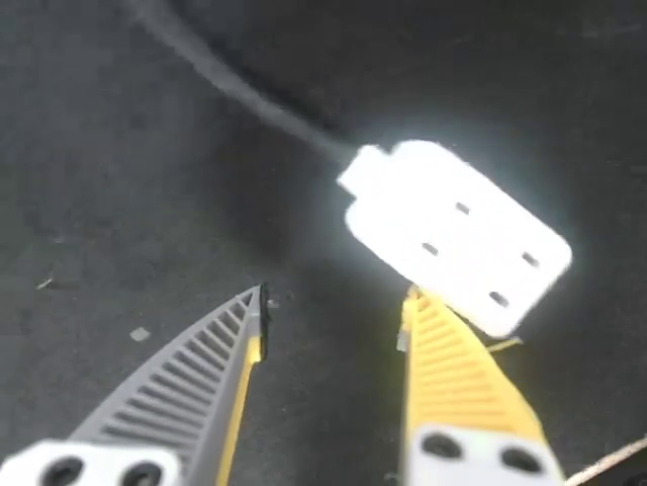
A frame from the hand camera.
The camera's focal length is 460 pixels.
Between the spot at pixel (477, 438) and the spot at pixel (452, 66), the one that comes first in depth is the spot at pixel (477, 438).
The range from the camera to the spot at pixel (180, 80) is 12.5 cm.
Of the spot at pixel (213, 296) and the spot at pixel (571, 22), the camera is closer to the spot at pixel (571, 22).
